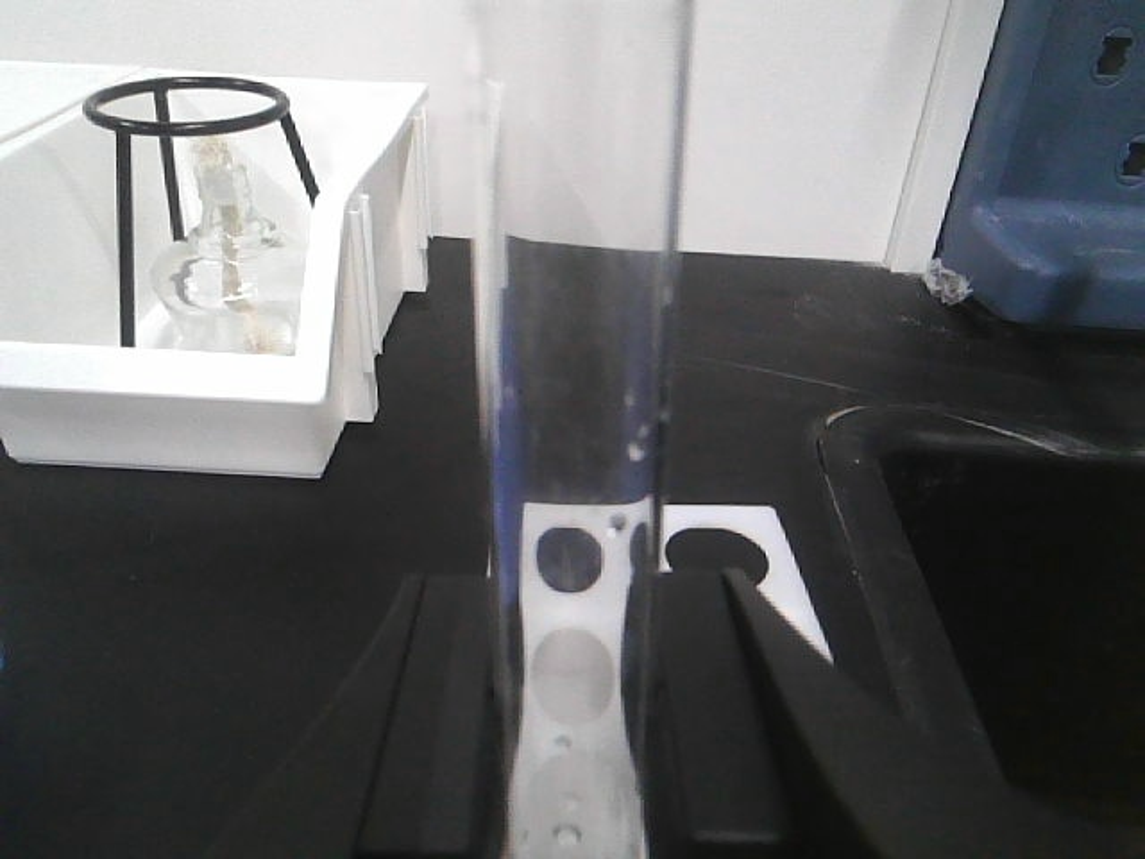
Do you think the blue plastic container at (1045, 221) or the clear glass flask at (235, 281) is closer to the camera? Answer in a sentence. From the camera's viewpoint, the closer of the blue plastic container at (1045, 221) and the clear glass flask at (235, 281) is the clear glass flask.
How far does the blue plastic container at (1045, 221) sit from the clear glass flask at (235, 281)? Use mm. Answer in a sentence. The 3D distance between the clear glass flask at (235, 281) and the blue plastic container at (1045, 221) comes to 445 mm.
